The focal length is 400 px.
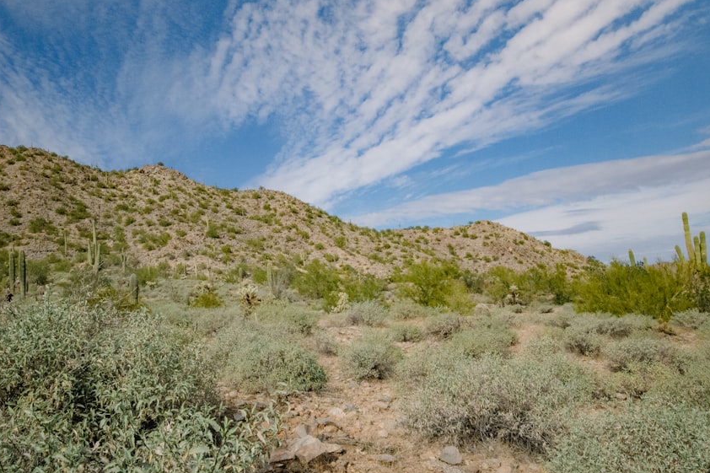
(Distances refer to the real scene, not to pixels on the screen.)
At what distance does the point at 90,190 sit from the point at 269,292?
25.3 meters

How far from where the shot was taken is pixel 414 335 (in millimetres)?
11087

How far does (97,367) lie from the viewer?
3792 millimetres

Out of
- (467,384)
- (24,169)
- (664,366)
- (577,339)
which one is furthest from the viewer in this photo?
(24,169)

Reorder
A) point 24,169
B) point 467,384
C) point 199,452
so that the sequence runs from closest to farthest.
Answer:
point 199,452, point 467,384, point 24,169

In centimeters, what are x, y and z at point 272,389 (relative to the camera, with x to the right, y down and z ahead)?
(-132, 243, 644)

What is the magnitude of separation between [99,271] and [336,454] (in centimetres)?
1411

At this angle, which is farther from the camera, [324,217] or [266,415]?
[324,217]

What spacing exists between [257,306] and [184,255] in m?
17.6

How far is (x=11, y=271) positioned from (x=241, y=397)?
16.6m

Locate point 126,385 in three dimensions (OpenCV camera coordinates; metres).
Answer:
(-1.86, 1.21, 3.25)

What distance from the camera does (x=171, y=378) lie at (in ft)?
13.1

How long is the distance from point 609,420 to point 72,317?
5.30 m

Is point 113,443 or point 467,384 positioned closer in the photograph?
point 113,443

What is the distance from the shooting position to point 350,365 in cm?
794

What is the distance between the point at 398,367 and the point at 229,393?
287 cm

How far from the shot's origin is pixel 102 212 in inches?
1259

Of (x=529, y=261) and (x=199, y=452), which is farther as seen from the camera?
(x=529, y=261)

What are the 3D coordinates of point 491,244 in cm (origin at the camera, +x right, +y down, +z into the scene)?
(1311, 79, 3918)

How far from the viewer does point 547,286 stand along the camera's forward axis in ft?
64.2

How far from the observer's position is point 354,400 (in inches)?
264

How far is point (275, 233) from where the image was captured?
116 feet

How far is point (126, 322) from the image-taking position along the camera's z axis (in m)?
5.05
